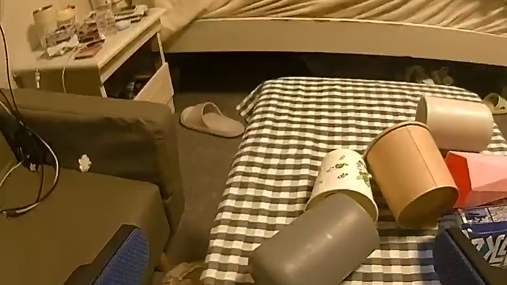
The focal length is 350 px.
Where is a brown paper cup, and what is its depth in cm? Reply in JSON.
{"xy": [407, 165], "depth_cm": 33.2}
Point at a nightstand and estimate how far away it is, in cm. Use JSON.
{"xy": [134, 43], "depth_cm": 104.5}
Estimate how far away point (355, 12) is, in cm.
124.5
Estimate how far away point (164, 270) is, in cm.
75.9
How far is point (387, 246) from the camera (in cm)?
33.5
